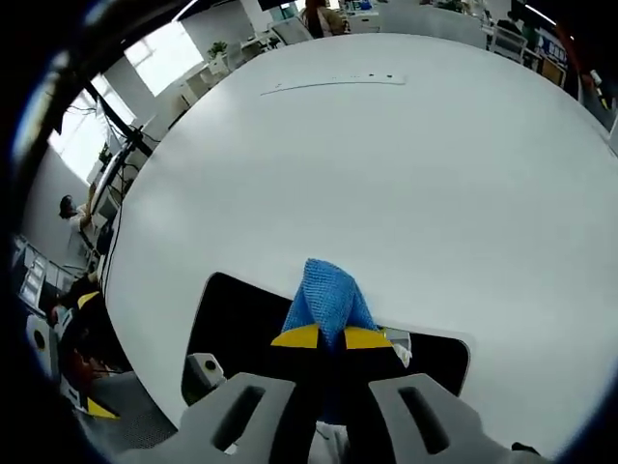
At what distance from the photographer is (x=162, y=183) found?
1.087ft

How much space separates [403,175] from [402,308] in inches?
4.84

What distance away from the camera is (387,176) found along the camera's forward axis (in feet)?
0.60

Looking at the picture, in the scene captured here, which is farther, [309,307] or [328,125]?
[328,125]

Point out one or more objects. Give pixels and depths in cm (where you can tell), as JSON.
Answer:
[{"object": "dark mirror", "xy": [237, 325]}, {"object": "blue cloth", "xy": [330, 298], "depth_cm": 10.3}]

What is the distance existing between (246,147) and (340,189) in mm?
179

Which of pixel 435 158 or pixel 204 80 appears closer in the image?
pixel 435 158

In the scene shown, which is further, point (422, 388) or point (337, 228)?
point (337, 228)

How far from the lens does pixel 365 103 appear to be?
25.0 cm

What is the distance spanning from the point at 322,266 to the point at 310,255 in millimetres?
53

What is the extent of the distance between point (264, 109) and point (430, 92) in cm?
30.2

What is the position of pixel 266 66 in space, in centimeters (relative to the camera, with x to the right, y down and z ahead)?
(-20.1, -63.7, 54.6)

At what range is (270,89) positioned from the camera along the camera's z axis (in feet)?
1.24

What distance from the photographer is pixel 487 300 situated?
0.11 meters

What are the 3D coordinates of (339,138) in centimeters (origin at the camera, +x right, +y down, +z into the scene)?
(2.4, -11.7, 22.5)

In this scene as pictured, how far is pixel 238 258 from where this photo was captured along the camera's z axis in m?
0.19

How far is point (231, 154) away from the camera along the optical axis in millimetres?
278

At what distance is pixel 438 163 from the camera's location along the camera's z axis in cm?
17.4
